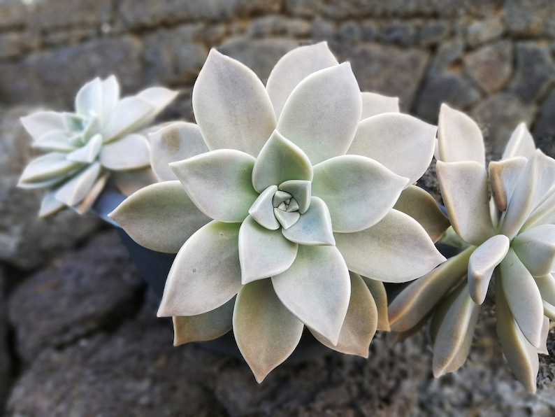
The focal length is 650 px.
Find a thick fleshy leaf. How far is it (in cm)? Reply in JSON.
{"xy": [515, 342], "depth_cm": 23.0}
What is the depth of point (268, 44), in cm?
54.4
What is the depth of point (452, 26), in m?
0.535
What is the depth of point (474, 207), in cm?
22.8
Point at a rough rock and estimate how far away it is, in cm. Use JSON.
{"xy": [75, 297], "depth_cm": 39.0}
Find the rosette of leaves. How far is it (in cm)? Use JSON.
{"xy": [284, 208], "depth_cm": 22.2}
